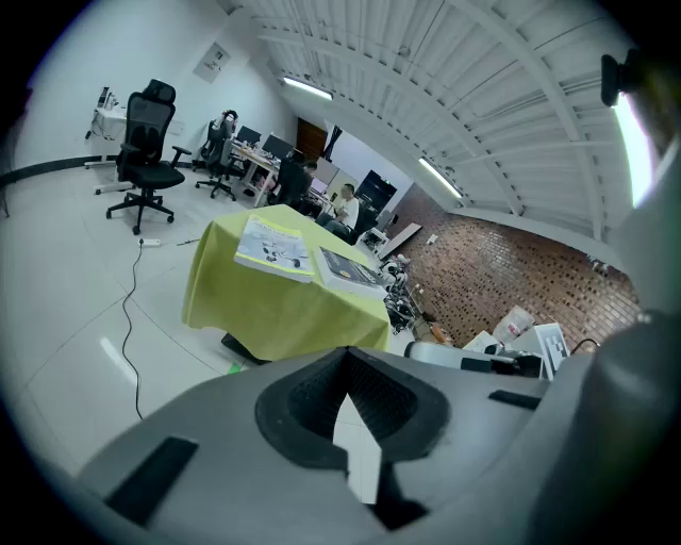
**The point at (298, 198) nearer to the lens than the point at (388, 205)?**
Yes.

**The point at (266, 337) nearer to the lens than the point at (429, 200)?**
Yes.

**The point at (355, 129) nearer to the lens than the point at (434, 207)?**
Yes.

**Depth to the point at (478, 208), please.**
9.8 feet.

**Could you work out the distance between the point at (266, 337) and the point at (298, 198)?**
7.2 feet.

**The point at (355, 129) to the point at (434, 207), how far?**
11.5 feet.

